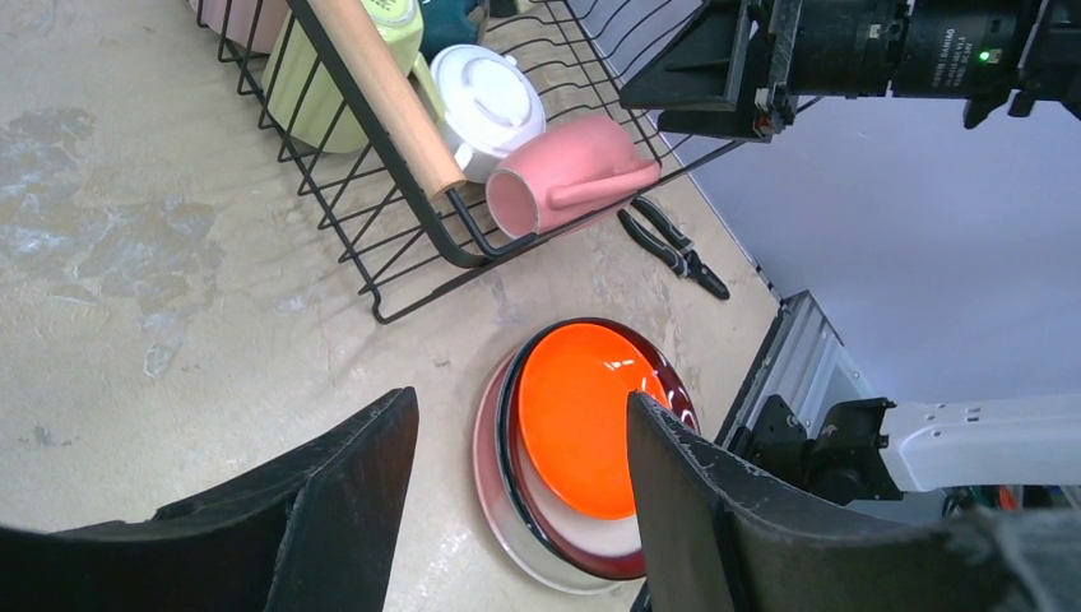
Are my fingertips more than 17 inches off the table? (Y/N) N
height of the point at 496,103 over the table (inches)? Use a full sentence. The point at 496,103 is 3 inches above the table.
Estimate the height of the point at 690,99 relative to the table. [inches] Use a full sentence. The point at 690,99 is 8 inches above the table.
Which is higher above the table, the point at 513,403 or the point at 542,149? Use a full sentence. Of the point at 513,403 and the point at 542,149, the point at 542,149 is higher.
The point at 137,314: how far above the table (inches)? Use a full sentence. Relative to the table, the height of the point at 137,314 is 0 inches.
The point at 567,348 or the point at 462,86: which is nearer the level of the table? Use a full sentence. Of the point at 567,348 and the point at 462,86, the point at 567,348 is lower.
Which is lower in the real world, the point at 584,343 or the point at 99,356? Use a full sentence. The one that's lower is the point at 99,356.
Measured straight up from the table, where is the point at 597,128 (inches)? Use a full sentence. Measured up from the table, the point at 597,128 is at 5 inches.
